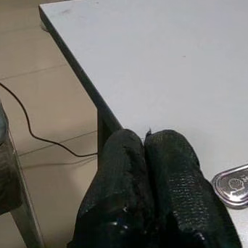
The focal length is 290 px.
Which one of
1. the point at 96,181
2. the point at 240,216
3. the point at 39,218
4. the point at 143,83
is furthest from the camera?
the point at 39,218

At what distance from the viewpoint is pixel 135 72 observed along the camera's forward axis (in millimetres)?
245

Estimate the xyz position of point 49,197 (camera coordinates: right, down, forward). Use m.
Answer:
(-0.225, 0.223, 0.887)

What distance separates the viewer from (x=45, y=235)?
0.827 metres

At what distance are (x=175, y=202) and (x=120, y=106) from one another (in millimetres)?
155

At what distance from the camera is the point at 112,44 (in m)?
0.276

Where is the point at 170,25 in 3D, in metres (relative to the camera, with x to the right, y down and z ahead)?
(0.049, -0.104, 0.308)

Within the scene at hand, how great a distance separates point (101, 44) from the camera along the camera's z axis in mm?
275

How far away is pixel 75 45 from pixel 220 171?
0.175m

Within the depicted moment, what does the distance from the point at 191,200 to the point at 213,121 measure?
0.151 metres

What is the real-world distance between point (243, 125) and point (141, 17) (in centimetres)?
17.8

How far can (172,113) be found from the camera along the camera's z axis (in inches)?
8.25

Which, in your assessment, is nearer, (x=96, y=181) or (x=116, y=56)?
(x=96, y=181)

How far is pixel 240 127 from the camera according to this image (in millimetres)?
199

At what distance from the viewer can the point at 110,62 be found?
10.04 inches

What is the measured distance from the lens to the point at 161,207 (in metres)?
0.064

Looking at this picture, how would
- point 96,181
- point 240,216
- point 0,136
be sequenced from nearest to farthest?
point 96,181
point 240,216
point 0,136

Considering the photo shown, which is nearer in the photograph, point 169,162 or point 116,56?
point 169,162

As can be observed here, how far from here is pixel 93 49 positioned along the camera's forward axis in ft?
0.881

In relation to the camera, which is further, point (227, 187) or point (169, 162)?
point (227, 187)

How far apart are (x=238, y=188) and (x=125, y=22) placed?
8.45 inches

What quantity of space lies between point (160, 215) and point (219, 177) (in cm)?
11.2

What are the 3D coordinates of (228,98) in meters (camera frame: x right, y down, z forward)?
(0.080, -0.020, 0.223)
